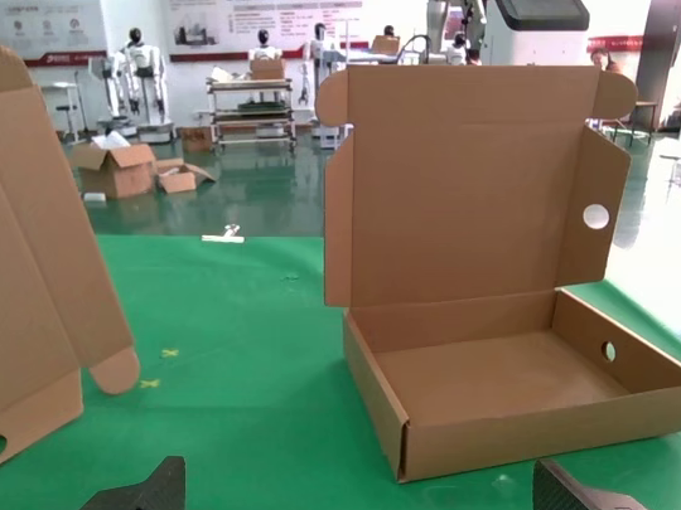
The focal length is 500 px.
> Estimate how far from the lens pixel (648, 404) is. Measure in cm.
34.5 cm
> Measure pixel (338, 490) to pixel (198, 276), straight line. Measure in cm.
40.5 cm
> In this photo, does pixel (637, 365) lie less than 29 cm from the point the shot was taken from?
No
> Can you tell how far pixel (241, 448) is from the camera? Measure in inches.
14.2 in
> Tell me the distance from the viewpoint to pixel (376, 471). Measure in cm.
34.0 cm
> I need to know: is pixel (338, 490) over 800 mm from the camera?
No
